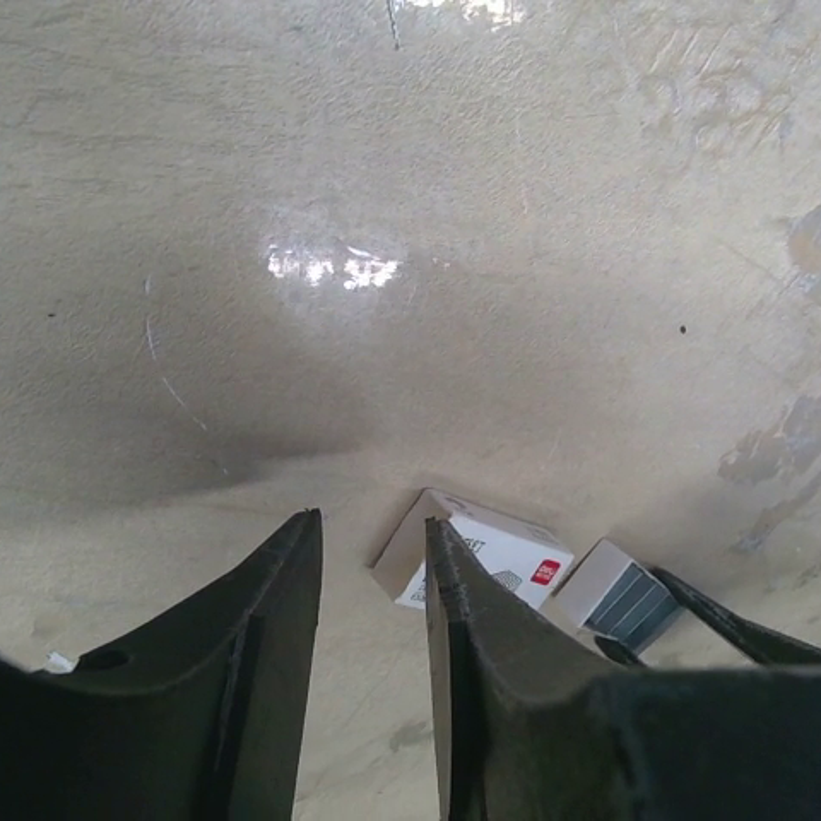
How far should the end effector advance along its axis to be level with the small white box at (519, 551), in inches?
Roughly 0.7 inches ahead of the tips.

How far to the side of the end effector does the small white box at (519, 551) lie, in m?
Close to 0.040 meters right.

